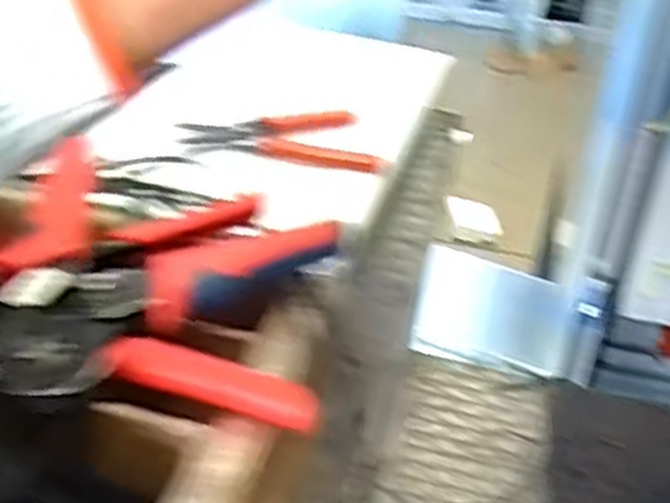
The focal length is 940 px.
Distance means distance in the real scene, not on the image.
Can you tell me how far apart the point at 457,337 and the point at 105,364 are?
0.775m

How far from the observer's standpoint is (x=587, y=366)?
1.201m

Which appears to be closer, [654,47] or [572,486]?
[572,486]

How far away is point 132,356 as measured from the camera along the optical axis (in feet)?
1.165

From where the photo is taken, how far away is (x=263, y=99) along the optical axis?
0.887 metres

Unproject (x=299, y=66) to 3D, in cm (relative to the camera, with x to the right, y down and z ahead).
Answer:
(-3.4, -18.0, 91.6)

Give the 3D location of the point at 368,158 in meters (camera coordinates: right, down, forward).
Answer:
(0.026, -0.071, 0.716)

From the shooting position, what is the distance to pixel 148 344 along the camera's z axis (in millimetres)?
364

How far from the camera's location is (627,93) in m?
1.010

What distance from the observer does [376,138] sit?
76.0 centimetres

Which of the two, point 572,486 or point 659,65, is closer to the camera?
point 572,486

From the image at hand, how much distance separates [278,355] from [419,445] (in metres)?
0.552

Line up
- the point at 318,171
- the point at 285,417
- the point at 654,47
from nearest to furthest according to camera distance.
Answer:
the point at 285,417
the point at 318,171
the point at 654,47

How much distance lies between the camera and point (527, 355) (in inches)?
45.79

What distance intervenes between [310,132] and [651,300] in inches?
22.28

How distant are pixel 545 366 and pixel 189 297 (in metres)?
0.861

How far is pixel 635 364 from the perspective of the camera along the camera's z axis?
205.3 cm

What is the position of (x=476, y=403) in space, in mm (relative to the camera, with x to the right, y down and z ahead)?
(148, 159, 987)

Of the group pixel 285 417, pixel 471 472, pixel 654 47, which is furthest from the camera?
pixel 654 47

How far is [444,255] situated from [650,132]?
275 millimetres

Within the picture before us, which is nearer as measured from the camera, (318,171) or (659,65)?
(318,171)

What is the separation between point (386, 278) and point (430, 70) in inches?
14.40

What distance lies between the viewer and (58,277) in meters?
0.376
